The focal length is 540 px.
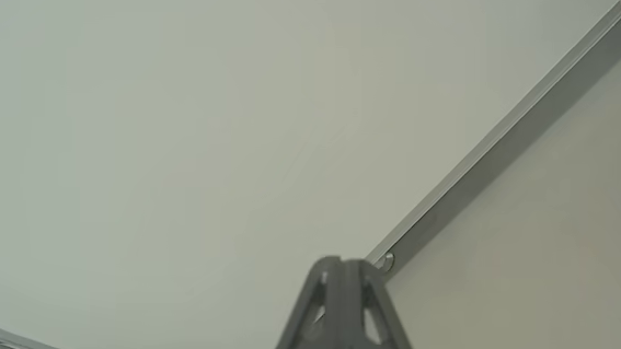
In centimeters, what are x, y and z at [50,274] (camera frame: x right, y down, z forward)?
(-35.1, 13.6, 72.9)

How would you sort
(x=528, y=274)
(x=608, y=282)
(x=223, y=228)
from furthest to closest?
(x=223, y=228)
(x=528, y=274)
(x=608, y=282)

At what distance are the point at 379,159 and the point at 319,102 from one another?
112 millimetres

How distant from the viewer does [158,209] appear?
695mm

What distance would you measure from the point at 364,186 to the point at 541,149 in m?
0.232

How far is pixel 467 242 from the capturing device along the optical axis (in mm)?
719

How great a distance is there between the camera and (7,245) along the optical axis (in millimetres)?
695

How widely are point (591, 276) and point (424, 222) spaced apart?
0.304 metres

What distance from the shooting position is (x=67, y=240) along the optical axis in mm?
703

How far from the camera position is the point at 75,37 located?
57.5cm

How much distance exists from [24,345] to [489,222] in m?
0.691

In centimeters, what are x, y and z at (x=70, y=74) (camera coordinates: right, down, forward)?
(-25.6, -10.5, 59.4)

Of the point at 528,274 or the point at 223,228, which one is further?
the point at 223,228

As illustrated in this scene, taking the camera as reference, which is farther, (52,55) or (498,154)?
(498,154)

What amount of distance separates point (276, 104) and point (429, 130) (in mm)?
193

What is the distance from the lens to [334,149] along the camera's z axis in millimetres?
676

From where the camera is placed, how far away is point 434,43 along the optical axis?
0.620 m

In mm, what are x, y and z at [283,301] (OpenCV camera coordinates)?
(-41, 193, 805)

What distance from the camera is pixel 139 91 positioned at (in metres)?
0.613

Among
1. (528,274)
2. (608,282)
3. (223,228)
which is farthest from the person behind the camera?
(223,228)

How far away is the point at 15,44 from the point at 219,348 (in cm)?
51.4

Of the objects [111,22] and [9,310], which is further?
[9,310]

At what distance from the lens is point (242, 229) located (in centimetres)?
72.5
